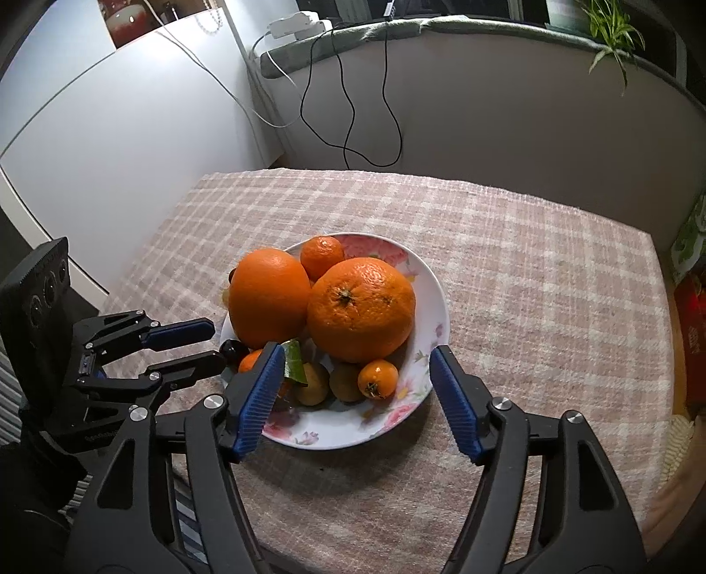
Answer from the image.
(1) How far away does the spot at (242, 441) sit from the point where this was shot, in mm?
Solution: ~64 mm
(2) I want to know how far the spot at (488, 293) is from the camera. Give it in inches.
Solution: ~8.3 in
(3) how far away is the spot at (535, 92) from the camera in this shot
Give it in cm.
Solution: ~33.3 cm
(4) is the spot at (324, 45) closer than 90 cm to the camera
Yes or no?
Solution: yes
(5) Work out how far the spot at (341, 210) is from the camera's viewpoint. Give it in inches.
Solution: ~12.5 in
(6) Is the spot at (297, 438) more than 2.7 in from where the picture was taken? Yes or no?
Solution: yes
